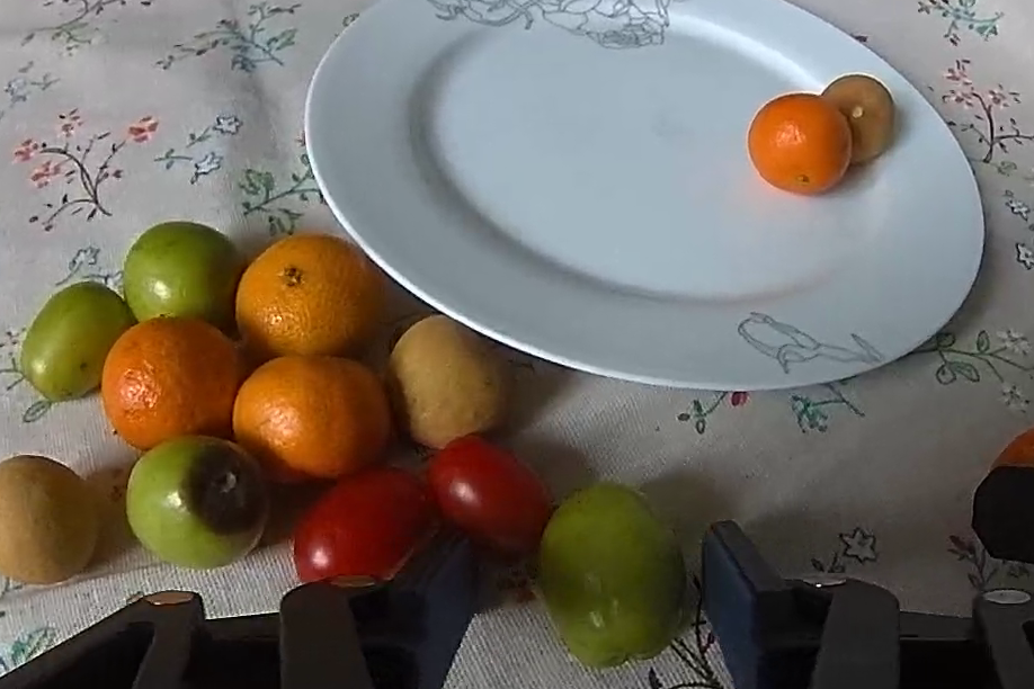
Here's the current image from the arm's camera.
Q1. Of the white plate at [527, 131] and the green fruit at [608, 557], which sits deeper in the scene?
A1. white plate

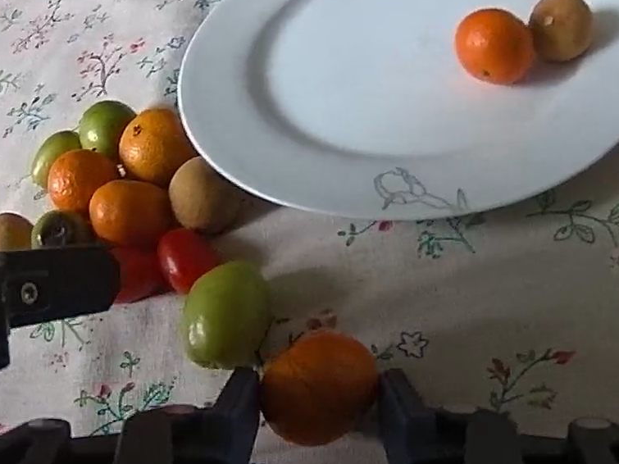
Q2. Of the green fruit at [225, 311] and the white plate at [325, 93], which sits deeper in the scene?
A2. white plate

